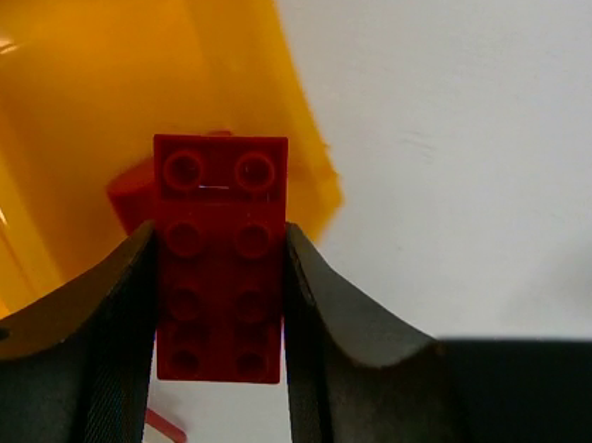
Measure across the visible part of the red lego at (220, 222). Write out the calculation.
Actual size ≈ 6.2 cm
Edge pixels: (220, 137), (220, 380)
Size in the image = 380 − 137 = 243 px
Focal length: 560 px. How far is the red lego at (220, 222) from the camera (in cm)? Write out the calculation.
Distance = focal length × actual size ÷ size in the image = 560 × 6.2 ÷ 243 = 14.3 cm
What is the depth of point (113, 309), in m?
0.09
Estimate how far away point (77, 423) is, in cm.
7.0
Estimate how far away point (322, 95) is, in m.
0.30
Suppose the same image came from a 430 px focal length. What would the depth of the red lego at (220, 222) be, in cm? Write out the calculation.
Distance = focal length × actual size ÷ size in the image = 430 × 6.2 ÷ 243 = 11.0 cm
